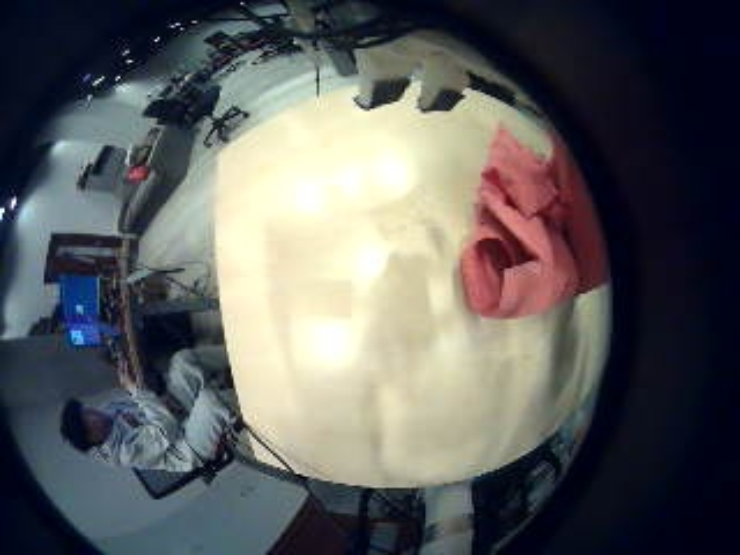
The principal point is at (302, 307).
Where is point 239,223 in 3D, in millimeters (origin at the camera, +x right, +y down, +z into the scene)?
(-117, -157, 289)

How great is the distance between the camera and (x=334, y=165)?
20.7 centimetres

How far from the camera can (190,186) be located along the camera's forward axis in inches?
64.91

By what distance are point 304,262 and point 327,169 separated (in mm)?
148

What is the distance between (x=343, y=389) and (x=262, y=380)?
0.465 ft

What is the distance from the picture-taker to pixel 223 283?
314mm

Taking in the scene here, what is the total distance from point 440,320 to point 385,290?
76mm

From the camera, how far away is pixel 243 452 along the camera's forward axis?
127.0 cm

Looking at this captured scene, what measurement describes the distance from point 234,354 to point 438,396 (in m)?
0.335

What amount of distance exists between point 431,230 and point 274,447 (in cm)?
44.9

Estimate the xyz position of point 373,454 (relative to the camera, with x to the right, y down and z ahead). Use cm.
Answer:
(10.9, 22.7, 20.3)

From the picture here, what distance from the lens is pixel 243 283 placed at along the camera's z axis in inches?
11.36

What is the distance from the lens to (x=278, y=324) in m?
0.262

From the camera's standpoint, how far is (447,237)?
0.156m

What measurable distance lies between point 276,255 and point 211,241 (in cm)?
153.7

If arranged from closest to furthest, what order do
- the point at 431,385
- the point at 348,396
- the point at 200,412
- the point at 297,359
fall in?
the point at 431,385 → the point at 348,396 → the point at 297,359 → the point at 200,412

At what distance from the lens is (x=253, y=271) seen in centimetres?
27.8

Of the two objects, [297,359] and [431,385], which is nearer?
[431,385]

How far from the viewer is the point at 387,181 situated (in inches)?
7.06

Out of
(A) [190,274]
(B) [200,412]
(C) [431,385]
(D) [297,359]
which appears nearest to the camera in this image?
(C) [431,385]

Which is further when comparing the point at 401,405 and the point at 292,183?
the point at 292,183

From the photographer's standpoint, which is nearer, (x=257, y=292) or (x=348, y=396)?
(x=348, y=396)

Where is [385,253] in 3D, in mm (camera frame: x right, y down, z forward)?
(99, -66, 191)
